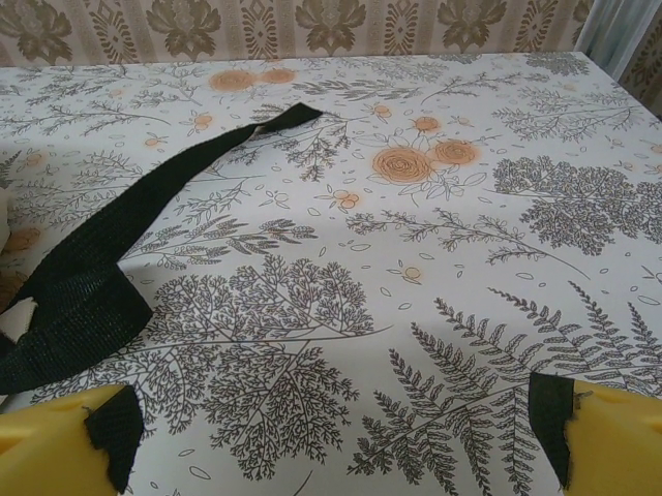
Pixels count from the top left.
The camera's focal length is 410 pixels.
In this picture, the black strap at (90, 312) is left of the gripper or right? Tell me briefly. Going by the photo, left.
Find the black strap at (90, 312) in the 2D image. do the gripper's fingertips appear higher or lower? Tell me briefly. The gripper's fingertips are lower in the 2D image.
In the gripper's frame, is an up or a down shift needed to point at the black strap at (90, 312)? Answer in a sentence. Shift down.
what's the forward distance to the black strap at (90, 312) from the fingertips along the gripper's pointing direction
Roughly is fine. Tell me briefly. 7 centimeters more.
